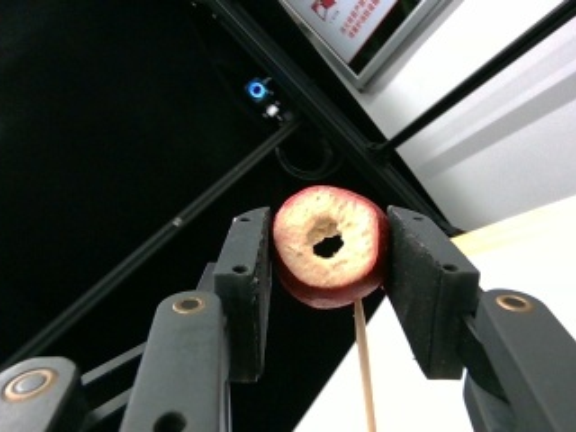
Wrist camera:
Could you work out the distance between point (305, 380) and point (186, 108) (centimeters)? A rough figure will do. approximately 101 cm
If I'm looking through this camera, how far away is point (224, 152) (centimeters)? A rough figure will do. approximately 141 cm
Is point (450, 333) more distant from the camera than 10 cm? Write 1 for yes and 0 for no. 0
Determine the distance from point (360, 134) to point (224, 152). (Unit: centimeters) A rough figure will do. approximately 52 cm
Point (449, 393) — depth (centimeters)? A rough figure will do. approximately 33 cm
